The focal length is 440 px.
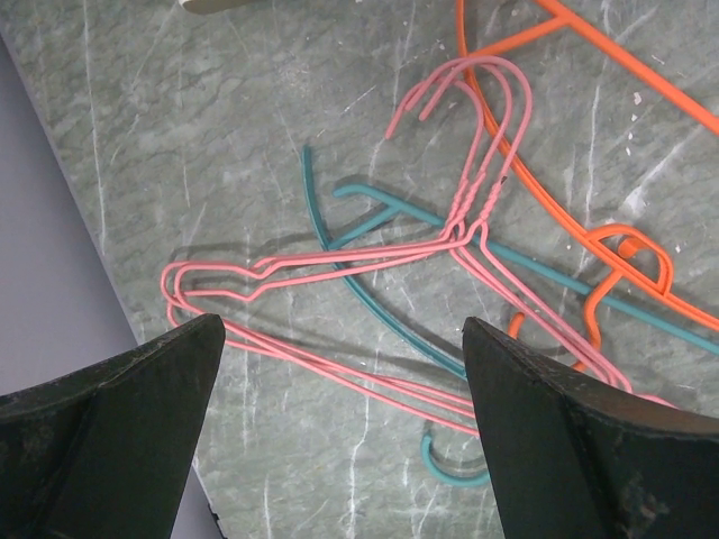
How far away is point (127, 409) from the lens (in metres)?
0.096

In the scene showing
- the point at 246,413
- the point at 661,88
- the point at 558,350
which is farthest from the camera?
the point at 246,413

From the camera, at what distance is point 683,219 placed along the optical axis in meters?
0.273

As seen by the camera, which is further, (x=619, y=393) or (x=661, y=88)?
(x=661, y=88)

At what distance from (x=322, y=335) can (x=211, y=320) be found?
0.643ft

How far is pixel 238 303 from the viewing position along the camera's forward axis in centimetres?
35.0

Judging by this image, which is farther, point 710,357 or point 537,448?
point 710,357

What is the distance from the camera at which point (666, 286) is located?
0.269m

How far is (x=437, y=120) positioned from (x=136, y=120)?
0.222 metres

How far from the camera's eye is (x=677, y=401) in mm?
303

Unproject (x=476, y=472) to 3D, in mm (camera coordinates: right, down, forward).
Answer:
(95, 159, 349)

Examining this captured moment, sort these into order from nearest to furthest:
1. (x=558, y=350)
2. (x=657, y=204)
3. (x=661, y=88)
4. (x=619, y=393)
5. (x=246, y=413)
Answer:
(x=619, y=393)
(x=661, y=88)
(x=657, y=204)
(x=558, y=350)
(x=246, y=413)

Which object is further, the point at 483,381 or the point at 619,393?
the point at 483,381

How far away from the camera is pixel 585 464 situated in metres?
0.077

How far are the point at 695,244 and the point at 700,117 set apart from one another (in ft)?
0.253

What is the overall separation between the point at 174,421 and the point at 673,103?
0.310 metres

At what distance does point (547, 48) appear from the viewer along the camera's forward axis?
26.4 centimetres

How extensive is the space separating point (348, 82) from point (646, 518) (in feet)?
0.932

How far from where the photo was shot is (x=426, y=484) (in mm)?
361

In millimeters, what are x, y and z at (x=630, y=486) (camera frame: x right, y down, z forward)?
(40, 32, 65)

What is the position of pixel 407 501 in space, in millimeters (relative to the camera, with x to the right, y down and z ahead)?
(41, 193, 369)

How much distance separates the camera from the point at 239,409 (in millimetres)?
377

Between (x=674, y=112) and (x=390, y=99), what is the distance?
0.171 m
